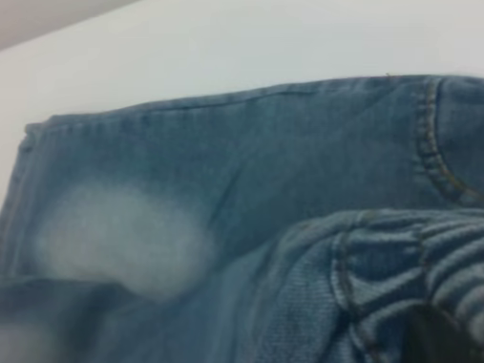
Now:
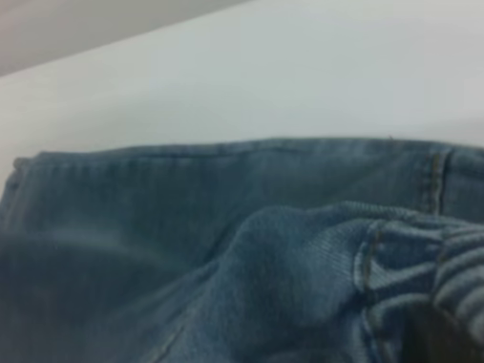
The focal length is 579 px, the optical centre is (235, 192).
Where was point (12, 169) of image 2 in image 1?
[24, 135]
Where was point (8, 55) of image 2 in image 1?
[11, 30]
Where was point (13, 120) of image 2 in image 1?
[23, 90]
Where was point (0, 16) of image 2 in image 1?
out of view
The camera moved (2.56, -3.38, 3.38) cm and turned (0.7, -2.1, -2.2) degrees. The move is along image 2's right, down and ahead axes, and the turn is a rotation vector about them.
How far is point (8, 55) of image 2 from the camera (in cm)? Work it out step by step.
Match in image 1: (11, 30)
Lens distortion: small
With the camera's turn undone = (11, 30) rotated by (-0.7, 2.1, 2.2) degrees = (42, 32)
Parallax in x = 42 - 8 = 34 px
Pixels from centre = 42 - 235 = -193 px
Depth = (focal length * move right - pixels from centre * move ahead) / parallax = (579 * 2.56 - (-193) * 3.38) / 34 = (1482.24 - (-652.34)) / 34 = 2134.58 / 34 = 62.8 cm
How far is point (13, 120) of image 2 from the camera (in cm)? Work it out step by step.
Match in image 1: (23, 90)
Lens distortion: small
With the camera's turn undone = (23, 90) rotated by (-0.7, 2.1, 2.2) degrees = (51, 91)
Parallax in x = 51 - 13 = 38 px
Pixels from centre = 51 - 235 = -184 px
Depth = (focal length * move right - pixels from centre * move ahead) / parallax = (579 * 2.56 - (-184) * 3.38) / 38 = (1482.24 - (-621.92)) / 38 = 2104.16 / 38 = 55.4 cm
